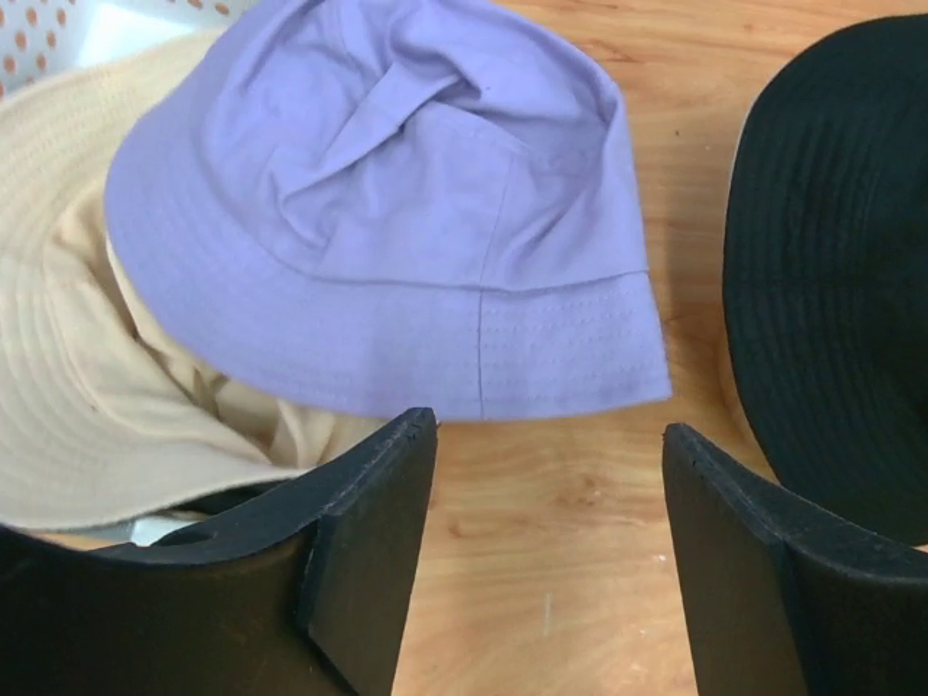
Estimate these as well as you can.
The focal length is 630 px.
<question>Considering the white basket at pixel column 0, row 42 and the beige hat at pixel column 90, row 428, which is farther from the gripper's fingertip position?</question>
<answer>the white basket</answer>
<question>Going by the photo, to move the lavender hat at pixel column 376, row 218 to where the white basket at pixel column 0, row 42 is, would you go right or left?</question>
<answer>left</answer>
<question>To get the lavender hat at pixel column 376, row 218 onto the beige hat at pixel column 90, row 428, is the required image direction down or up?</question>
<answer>down</answer>
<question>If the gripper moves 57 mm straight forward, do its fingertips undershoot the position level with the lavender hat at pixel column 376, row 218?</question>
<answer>yes</answer>
